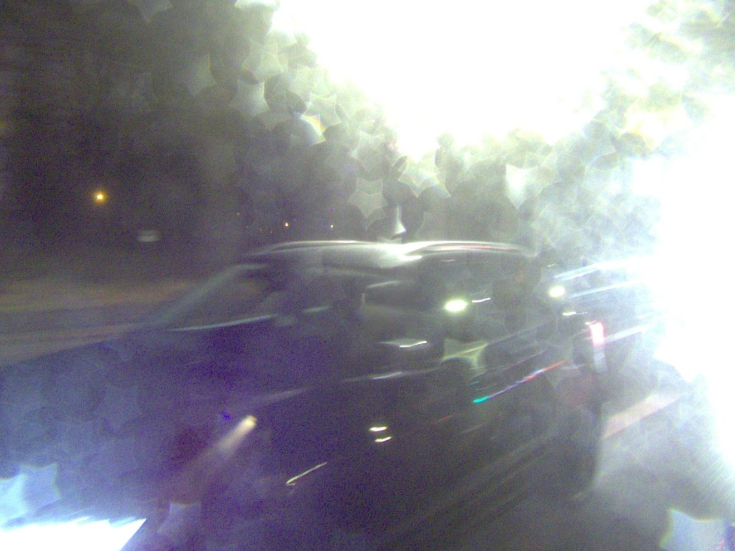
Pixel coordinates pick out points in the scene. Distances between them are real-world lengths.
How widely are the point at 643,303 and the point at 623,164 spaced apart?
512 inches

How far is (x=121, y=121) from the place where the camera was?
1040 cm

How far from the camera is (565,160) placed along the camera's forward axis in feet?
68.7

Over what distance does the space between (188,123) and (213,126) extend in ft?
3.19

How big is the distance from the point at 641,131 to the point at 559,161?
10.2 m

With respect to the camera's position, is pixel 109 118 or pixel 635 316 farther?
pixel 635 316

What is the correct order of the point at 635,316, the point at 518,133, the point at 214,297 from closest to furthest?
the point at 214,297 < the point at 635,316 < the point at 518,133

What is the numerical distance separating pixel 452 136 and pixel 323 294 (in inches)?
573

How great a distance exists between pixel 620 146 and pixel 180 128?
22.7 meters

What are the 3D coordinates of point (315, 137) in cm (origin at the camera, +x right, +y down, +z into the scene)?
(-263, -660, 2717)

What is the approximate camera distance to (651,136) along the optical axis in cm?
2551

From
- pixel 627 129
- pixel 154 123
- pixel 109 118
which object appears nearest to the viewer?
pixel 109 118

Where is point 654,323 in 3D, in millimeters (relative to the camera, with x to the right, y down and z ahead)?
(5782, 914, 12069)

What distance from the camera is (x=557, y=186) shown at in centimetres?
2110

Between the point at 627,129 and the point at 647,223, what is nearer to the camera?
the point at 627,129

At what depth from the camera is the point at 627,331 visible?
10.9 metres

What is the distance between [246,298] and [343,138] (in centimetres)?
2801

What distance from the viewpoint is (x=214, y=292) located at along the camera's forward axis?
129 inches

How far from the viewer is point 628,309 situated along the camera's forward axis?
48.4 ft

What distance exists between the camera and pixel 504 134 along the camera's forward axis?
1551cm

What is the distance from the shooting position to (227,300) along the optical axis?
3.24 meters

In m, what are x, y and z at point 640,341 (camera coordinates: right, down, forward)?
(4.44, 1.04, 9.75)

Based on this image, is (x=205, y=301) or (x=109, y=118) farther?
(x=109, y=118)
